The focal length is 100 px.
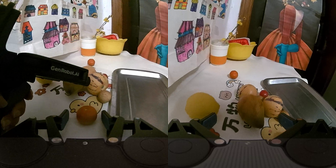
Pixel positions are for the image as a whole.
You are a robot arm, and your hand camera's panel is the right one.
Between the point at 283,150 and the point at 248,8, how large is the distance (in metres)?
0.719

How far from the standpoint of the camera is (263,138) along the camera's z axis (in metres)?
0.160

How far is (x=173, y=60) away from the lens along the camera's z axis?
0.555 ft

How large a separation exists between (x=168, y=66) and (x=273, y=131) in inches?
10.71

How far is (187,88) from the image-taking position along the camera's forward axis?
23.4cm

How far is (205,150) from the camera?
43mm

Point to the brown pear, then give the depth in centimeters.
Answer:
[251,110], 16.2 centimeters

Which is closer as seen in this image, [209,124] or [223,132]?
[209,124]

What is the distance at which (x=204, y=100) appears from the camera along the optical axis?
0.147 m

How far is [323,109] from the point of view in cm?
26.0

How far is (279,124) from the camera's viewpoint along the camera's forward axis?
196 mm

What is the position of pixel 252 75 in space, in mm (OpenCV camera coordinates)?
(3, -34, 390)

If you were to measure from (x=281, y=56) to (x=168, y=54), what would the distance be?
920 millimetres

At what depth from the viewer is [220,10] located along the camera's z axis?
1.195 ft

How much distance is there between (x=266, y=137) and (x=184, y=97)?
215mm

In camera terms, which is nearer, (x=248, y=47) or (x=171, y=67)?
(x=171, y=67)

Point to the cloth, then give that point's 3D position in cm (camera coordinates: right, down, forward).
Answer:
(215,80), at (-11.9, -1.3, 30.4)

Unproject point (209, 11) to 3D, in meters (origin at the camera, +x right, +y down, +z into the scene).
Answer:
(-0.159, -0.285, 0.271)

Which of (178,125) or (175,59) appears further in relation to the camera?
(175,59)
